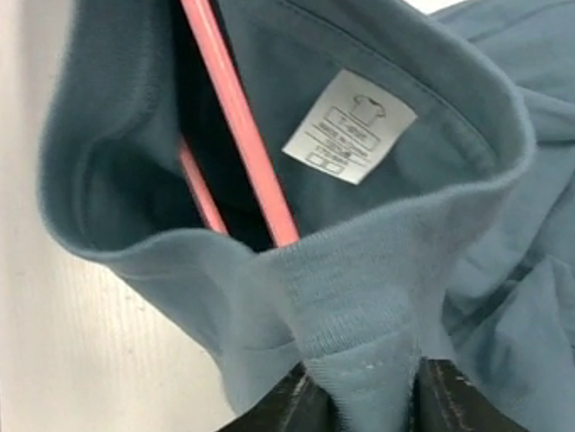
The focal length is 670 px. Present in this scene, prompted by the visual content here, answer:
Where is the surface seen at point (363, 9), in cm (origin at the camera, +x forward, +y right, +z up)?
(15.5, 1.8, 4.7)

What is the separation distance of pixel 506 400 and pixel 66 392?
0.840ft

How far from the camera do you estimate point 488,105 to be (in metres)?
0.16

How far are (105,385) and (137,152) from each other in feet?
0.78

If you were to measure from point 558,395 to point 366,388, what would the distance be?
0.26 metres

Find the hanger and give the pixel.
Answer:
(221, 97)

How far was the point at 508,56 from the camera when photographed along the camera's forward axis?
404mm

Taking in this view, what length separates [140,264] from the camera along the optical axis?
7.92 inches

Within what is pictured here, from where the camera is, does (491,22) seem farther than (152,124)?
Yes

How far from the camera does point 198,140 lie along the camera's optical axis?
0.21m

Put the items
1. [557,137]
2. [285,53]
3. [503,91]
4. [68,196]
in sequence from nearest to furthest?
[503,91]
[285,53]
[68,196]
[557,137]

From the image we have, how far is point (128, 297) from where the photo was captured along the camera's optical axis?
41.3 cm

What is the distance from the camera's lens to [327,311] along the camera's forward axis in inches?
4.78

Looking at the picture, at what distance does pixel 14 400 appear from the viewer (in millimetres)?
404

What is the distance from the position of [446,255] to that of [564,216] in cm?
26.8

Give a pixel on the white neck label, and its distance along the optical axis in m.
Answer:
(348,125), 0.185 m

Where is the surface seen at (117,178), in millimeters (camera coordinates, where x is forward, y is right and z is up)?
(210, -50, 11)

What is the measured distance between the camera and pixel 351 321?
4.76 inches
